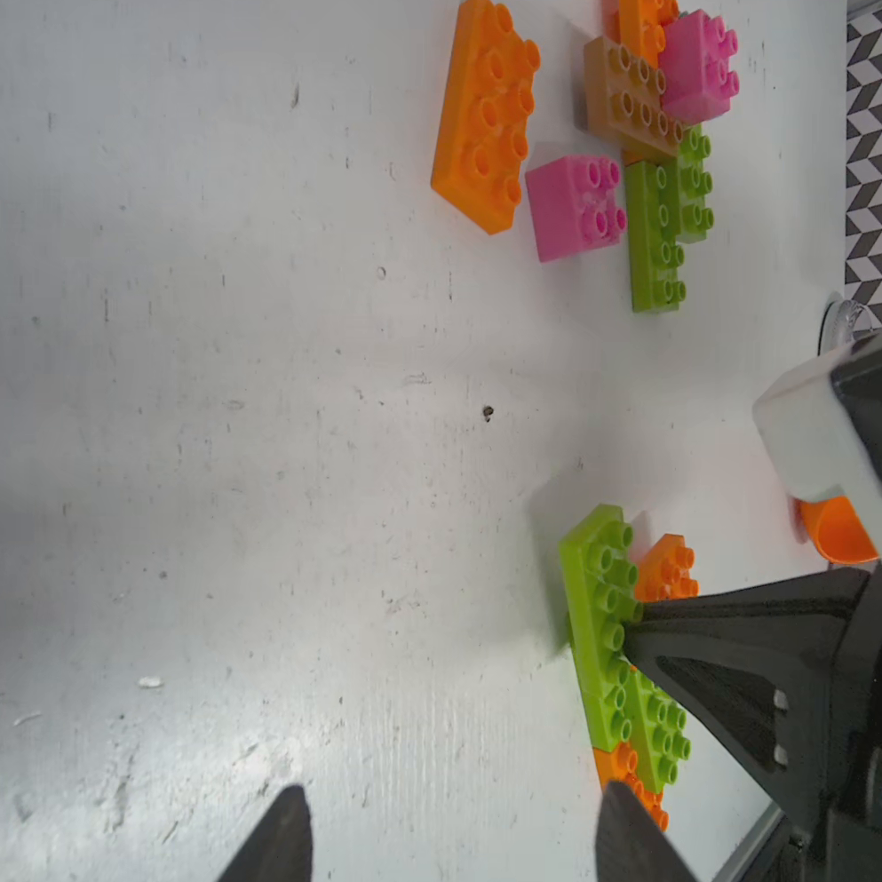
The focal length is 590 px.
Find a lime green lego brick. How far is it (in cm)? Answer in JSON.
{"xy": [601, 577], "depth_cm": 23.3}
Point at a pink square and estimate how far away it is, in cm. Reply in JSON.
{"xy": [572, 188], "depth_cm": 22.1}
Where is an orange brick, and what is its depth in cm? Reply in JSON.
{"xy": [495, 59], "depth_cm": 19.7}
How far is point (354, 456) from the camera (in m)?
0.174
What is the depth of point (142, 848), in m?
0.133
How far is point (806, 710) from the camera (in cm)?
17.1
